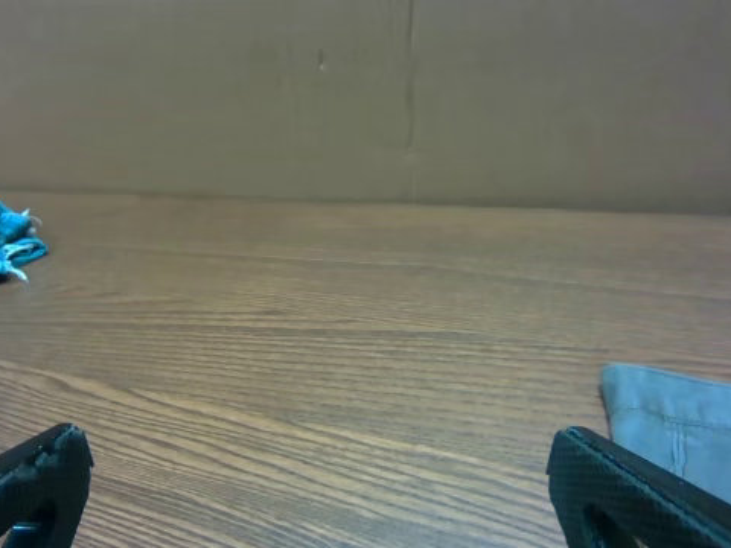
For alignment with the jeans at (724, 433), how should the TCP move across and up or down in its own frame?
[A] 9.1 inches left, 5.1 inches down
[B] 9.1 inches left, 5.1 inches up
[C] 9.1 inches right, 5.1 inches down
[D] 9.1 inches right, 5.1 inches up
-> C
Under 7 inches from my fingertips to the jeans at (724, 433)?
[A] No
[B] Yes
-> A
